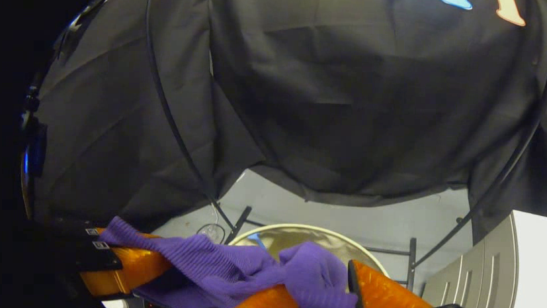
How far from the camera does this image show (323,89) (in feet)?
2.29

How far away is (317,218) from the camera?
0.96m

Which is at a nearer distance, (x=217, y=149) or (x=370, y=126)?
(x=370, y=126)

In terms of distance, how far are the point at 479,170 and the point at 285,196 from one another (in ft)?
3.44

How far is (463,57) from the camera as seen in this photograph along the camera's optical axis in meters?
0.42

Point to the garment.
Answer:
(217, 265)

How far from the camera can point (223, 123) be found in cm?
101.6

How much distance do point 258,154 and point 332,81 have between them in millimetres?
579

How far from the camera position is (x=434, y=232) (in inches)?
29.19

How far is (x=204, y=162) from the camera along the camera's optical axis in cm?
100.3

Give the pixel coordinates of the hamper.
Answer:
[310,242]

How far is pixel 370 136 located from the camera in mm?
745

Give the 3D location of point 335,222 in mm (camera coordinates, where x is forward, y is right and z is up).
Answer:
(924, 280, -368)

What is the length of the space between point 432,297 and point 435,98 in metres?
0.80

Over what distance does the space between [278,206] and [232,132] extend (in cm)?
48.0

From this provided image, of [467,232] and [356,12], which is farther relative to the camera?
[467,232]

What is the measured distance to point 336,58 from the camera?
24.68 inches

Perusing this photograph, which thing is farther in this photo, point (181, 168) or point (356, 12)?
point (181, 168)

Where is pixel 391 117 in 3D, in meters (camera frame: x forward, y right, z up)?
(0.673, 0.418, 0.159)
